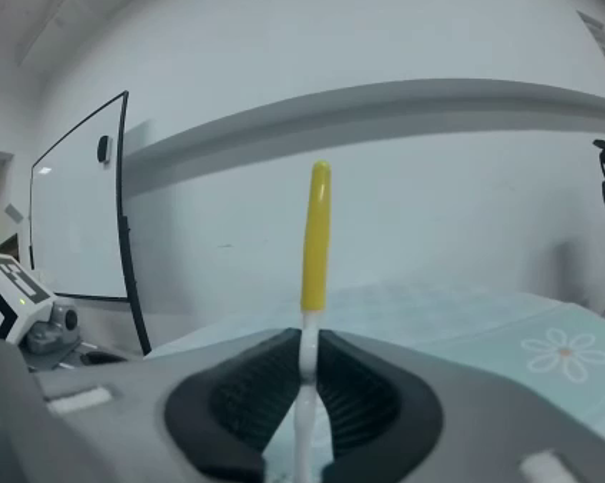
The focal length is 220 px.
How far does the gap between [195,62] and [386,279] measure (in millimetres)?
1342

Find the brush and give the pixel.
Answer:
(306, 390)

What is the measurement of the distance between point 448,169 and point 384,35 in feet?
2.075

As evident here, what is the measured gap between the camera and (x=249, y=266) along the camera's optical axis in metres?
0.969

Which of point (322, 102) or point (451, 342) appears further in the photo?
point (322, 102)

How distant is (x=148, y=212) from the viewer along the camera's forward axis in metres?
1.070

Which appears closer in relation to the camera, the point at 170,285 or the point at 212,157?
the point at 212,157

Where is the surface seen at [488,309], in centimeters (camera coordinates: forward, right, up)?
(43.3, 46.7, -18.3)

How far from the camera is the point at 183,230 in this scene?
40.48 inches

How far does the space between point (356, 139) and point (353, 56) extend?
34.1cm

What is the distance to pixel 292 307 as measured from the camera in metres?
0.772

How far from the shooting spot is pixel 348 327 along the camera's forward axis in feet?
1.727

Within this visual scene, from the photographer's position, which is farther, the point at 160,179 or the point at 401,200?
the point at 160,179

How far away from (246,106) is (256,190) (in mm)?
361

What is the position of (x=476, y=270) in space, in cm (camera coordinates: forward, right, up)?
(77.0, 74.7, -14.1)

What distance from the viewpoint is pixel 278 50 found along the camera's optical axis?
0.700m

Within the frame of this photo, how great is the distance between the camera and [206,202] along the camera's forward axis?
98.9cm

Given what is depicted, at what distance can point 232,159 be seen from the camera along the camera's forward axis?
0.947 metres
